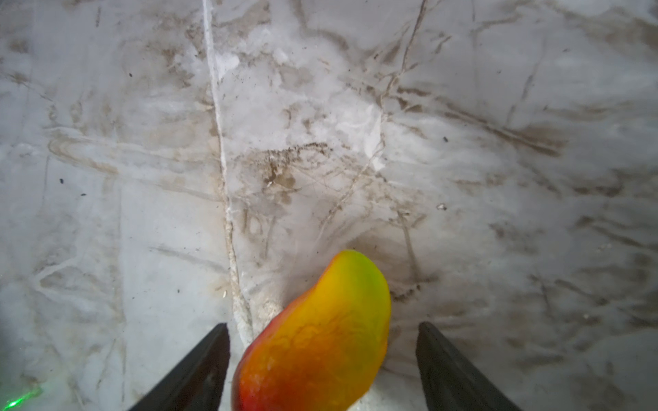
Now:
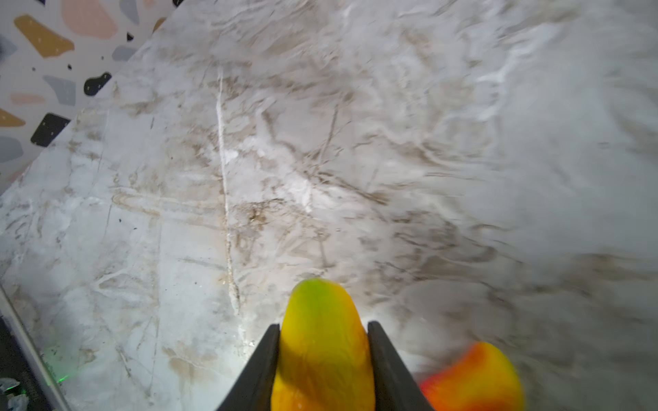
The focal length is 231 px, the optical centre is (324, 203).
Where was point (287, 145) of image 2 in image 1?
[330, 37]
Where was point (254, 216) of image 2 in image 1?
[273, 176]
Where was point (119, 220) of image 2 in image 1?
[61, 180]
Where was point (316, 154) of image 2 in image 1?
[392, 51]
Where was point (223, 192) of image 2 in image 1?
[217, 133]
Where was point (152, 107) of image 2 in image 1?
out of view
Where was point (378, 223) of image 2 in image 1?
[538, 194]
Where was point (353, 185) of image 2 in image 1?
[475, 114]
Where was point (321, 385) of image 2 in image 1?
moved
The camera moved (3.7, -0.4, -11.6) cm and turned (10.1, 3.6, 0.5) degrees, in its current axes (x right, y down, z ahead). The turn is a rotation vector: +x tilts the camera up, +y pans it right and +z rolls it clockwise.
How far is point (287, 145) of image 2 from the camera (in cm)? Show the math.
Same point in image 1: (330, 37)
Lens distortion: small, but non-square pixels can throw off triangulation
Depth ≈ 26.5 cm
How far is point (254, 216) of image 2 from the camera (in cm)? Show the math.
Same point in image 1: (273, 176)
Lens distortion: small
With the camera's turn undone = (273, 176) rotated by (-10.1, -3.6, -0.5) degrees = (258, 217)
Disparity in x = 258 - 254 = 4 px, too small to triangulate
Depth ≈ 24.8 cm
